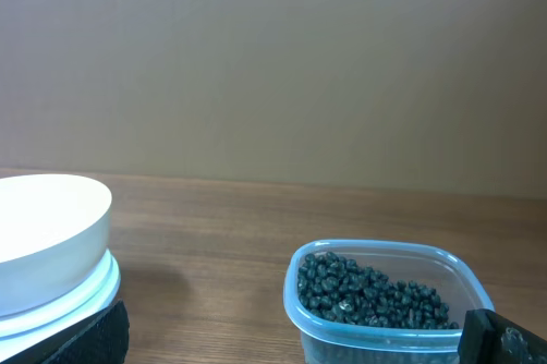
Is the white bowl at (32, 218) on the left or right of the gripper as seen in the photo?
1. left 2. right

1

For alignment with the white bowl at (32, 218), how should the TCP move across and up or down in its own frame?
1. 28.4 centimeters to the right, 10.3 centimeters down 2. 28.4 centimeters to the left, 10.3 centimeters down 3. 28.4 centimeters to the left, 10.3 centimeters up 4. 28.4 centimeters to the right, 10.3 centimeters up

2

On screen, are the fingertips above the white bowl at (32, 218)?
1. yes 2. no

2

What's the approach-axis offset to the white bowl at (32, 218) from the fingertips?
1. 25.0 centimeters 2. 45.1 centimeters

1

